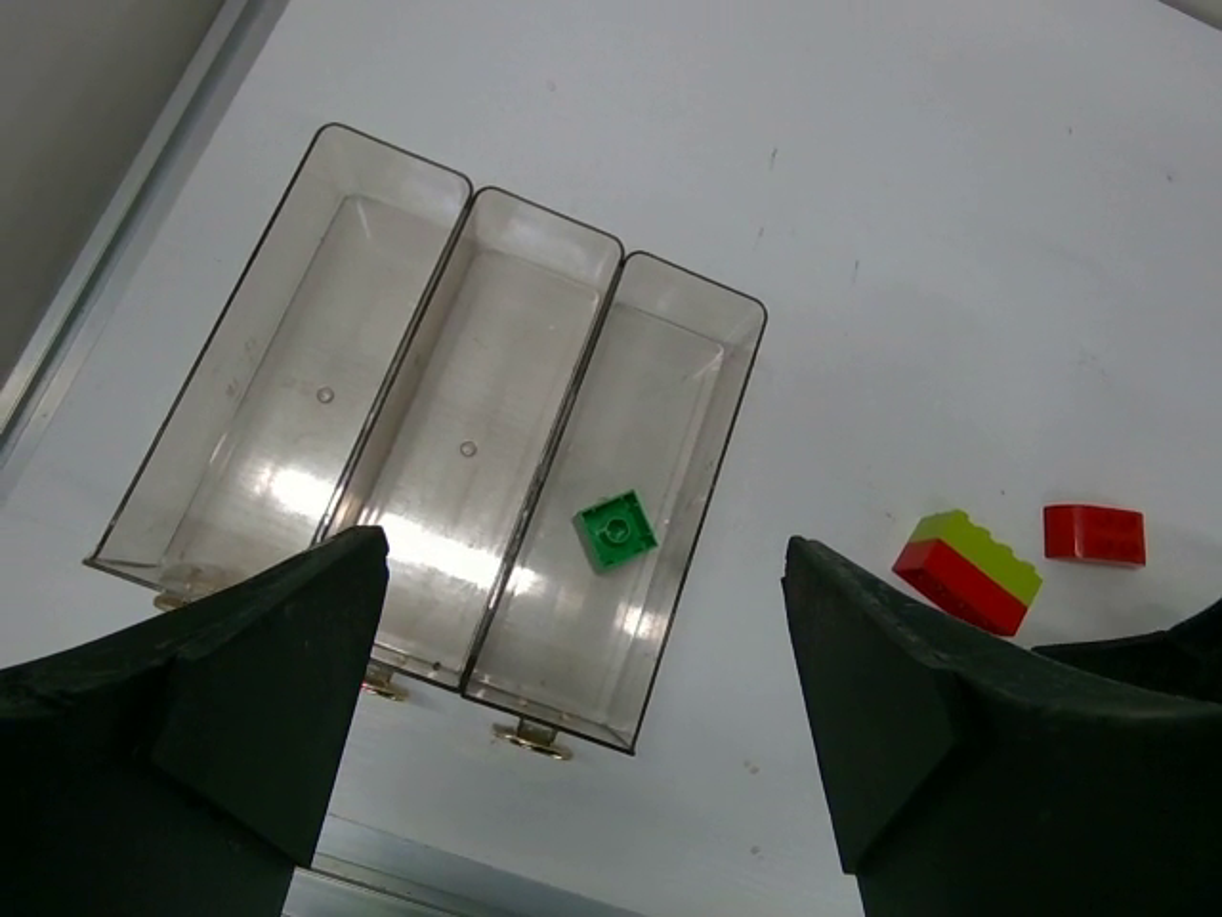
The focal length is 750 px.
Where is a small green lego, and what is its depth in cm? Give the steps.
Pixel: (613, 530)
Opposite edges: (602, 501), (628, 560)
Size in pixels = √((628 − 602)² + (560 − 501)²) = 64 px
Physical size ≈ 3.3 cm
Depth = focal length × physical size ÷ size in pixels = 750 × 3.3 ÷ 64 = 38.7 cm
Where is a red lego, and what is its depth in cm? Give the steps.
Pixel: (1079, 533)
Opposite edges: (1045, 530), (1142, 537)
Size in pixels = √((1142 − 1045)² + (537 − 530)²) = 97 px
Physical size ≈ 5.5 cm
Depth = focal length × physical size ÷ size in pixels = 750 × 5.5 ÷ 97 = 42.5 cm
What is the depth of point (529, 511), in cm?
34.3
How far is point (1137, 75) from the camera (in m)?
0.540
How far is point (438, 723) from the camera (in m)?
0.366
